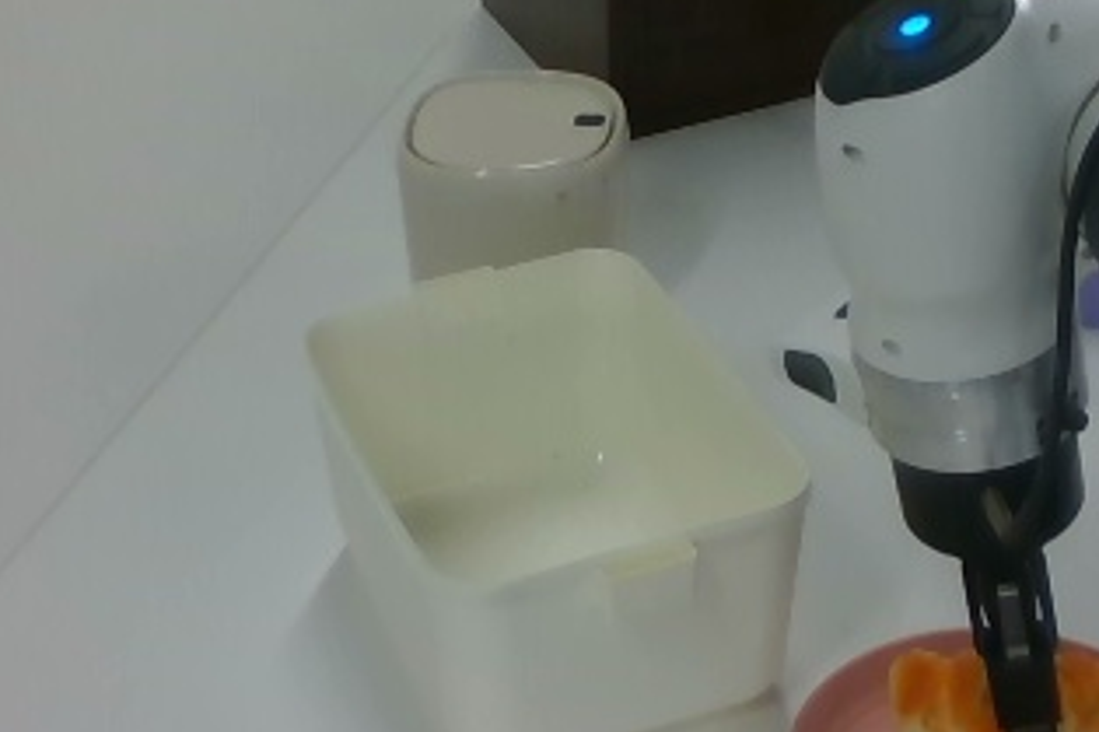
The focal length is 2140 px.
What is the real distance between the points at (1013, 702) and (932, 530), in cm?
8.1
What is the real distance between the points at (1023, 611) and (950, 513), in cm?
5.9
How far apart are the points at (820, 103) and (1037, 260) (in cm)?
9.9
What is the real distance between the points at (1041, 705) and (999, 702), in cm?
2.5
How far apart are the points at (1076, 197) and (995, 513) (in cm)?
14.0
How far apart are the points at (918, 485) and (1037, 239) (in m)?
0.128
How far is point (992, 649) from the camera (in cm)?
86.3
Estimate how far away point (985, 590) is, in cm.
87.4
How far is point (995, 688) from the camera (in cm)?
87.2
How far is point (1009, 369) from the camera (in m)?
0.796
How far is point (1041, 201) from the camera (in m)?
0.763
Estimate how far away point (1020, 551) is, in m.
0.861
